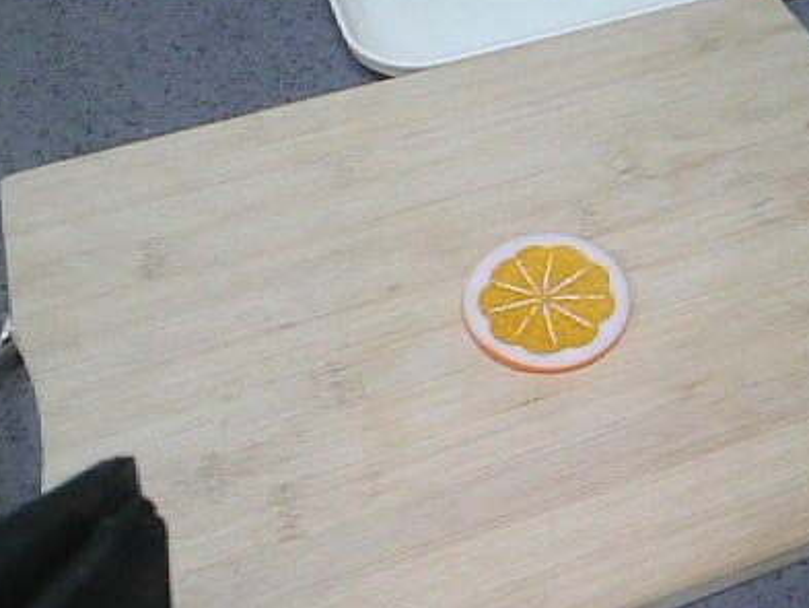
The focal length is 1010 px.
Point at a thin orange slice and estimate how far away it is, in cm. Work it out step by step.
Pixel: (548, 304)
Edges: (464, 302), (628, 302)
Apparent size = 628 - 464 = 164 px
Actual size ≈ 5.6 cm
Distance from the camera = focal length * actual size / apparent size = 1010 * 5.6 / 164 = 34.5 cm
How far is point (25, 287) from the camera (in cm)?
35.3
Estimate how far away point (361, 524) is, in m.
0.301
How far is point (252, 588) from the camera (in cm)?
28.9
